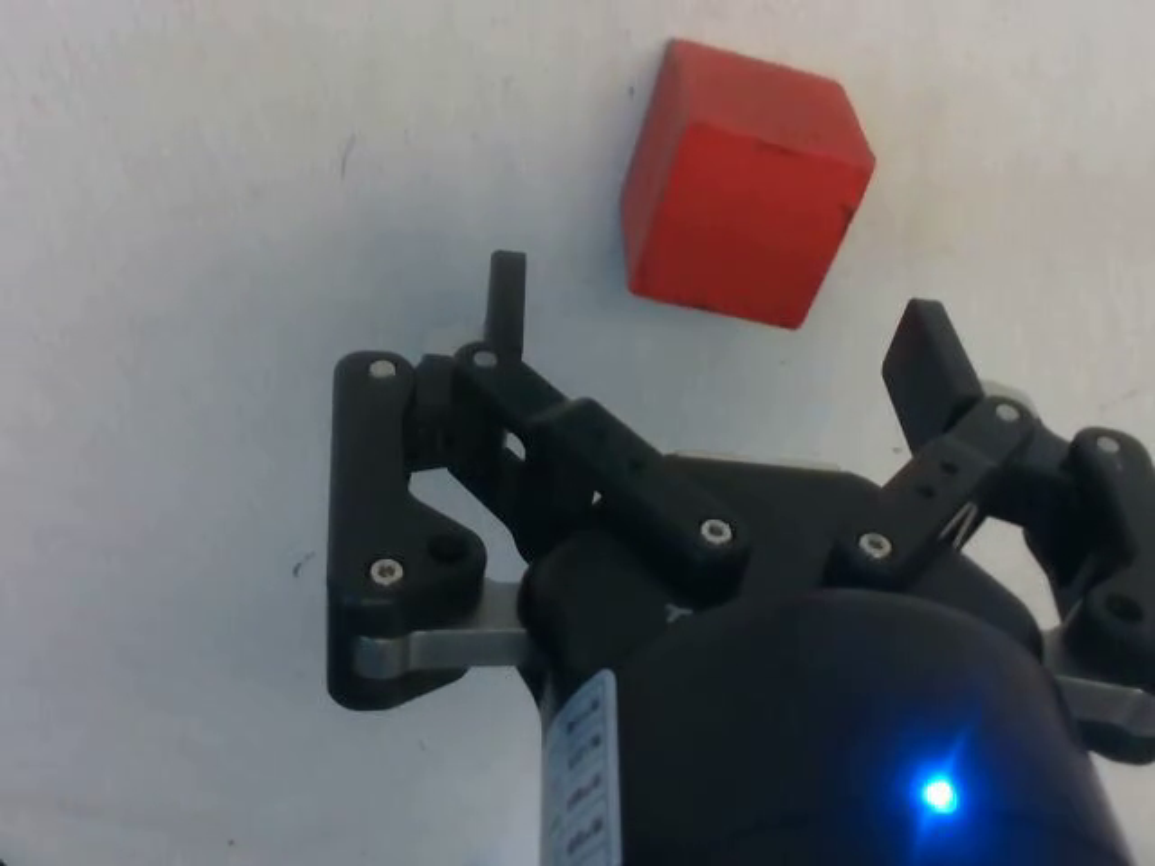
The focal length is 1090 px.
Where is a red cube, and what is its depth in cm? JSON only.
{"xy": [744, 186], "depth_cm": 25.9}
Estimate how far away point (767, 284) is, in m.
0.28
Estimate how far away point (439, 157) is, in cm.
31.1
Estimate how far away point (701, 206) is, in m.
0.26
